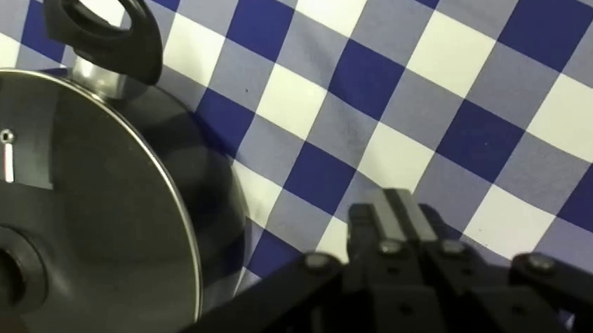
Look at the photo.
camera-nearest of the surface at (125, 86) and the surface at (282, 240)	the surface at (125, 86)
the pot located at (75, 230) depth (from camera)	332 mm
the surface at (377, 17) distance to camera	356 mm
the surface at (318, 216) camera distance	401 mm
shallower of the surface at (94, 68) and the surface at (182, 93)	the surface at (94, 68)
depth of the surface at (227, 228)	371 mm
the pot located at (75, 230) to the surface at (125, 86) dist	99 mm
